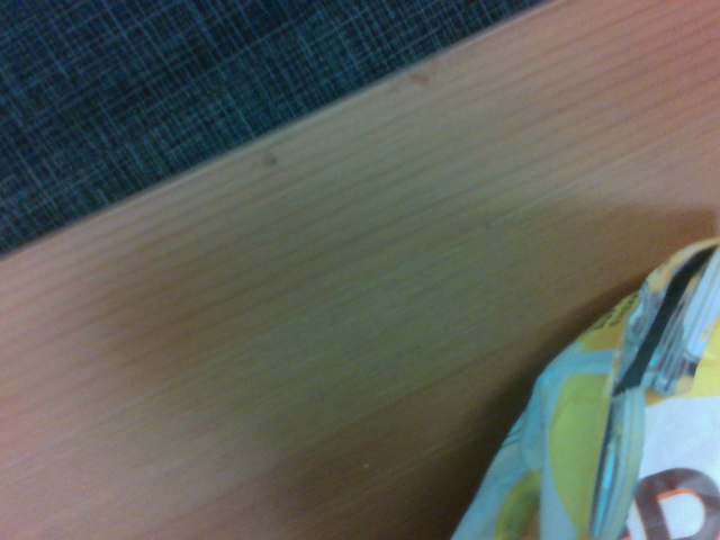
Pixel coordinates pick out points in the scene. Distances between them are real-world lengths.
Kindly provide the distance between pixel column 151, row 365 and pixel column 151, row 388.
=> roughly 0.5 cm
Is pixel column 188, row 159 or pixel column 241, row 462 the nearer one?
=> pixel column 241, row 462
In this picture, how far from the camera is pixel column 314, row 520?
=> roughly 15.2 cm
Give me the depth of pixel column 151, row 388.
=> roughly 14.2 cm
